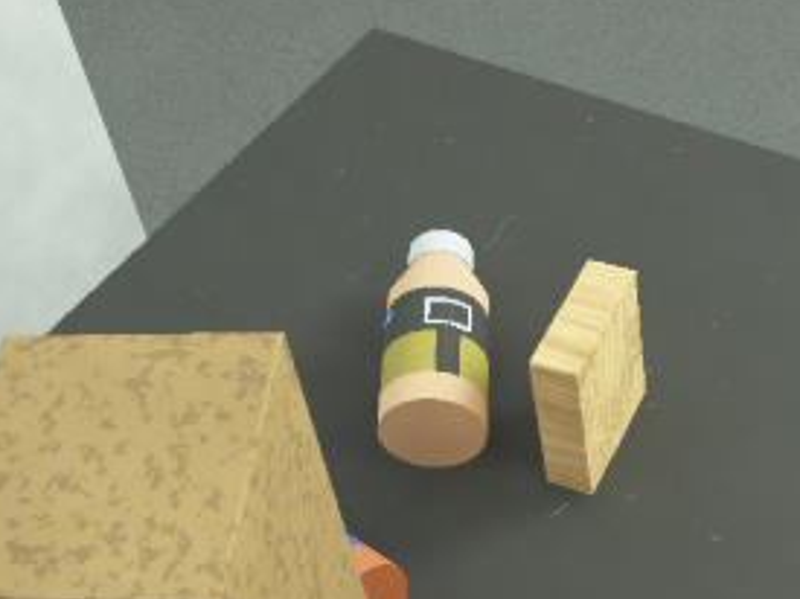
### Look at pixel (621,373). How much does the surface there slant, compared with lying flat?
~90 deg

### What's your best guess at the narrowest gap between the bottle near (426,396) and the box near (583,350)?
~2.5 centimetres

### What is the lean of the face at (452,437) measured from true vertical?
~0 deg

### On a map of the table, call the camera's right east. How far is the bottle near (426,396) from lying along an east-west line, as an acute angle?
~87 deg

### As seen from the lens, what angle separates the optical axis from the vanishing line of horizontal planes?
~45 deg

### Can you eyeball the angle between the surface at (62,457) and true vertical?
~90 deg

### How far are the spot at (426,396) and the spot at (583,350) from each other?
~7.4 centimetres

